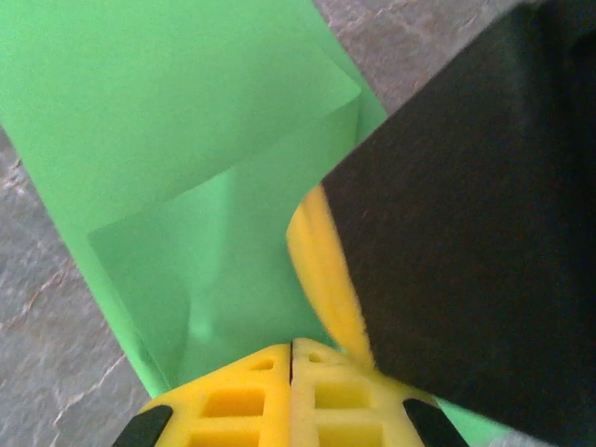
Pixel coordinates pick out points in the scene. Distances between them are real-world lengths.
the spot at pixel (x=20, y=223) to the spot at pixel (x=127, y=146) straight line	3 centimetres.
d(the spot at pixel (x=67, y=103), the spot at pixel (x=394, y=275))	10 centimetres.
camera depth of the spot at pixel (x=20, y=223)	10 centimetres.
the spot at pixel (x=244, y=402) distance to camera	7 centimetres.
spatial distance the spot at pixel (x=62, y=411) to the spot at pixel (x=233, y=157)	8 centimetres.
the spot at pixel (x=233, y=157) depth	11 centimetres.
